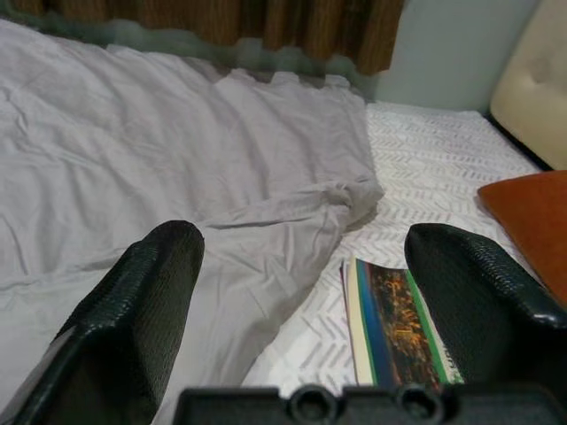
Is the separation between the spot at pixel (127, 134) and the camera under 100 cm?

Yes.

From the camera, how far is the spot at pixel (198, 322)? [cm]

35.1

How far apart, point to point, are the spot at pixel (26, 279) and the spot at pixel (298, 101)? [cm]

72.2

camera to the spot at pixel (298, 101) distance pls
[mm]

933

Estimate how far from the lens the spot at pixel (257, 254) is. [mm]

424

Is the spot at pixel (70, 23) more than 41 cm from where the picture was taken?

Yes.

